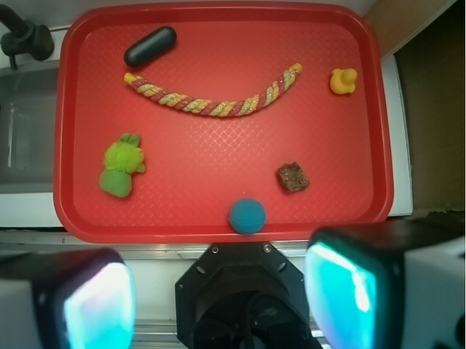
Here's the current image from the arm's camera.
Query: How wide is the rock where the fingers would close on it in centimetres? A rough figure will do.
Result: 3
Query: Width of the ball greater than 2.8 centimetres? Return a boolean.
Result: True
Query: What's the depth to the ball in centimetres? A rough figure will do.
Result: 27
Query: I want to know how far the rock is from the camera. Give it in centimetres. A rough figure will do.
Result: 28
